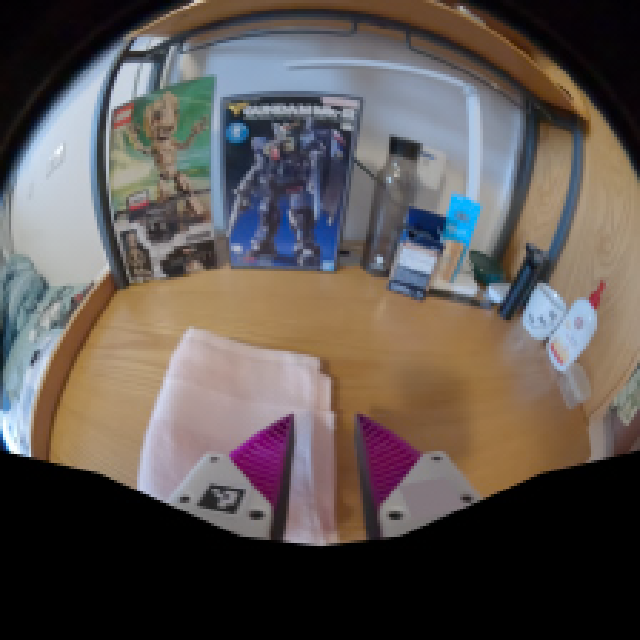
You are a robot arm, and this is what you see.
### Depth estimate for the spot at pixel [152, 364], please.
A. 27 cm
B. 9 cm
C. 15 cm
A

### At what distance from the camera does the spot at pixel [467, 295] appear?
A. 43 cm
B. 66 cm
A

### closest to cam between the spot at pixel [281, 250] and the spot at pixel [118, 390]?
A. the spot at pixel [118, 390]
B. the spot at pixel [281, 250]
A

### Give me the range from the camera to the spot at pixel [455, 135].
A. 21 cm
B. 11 cm
C. 6 cm
D. 38 cm
D

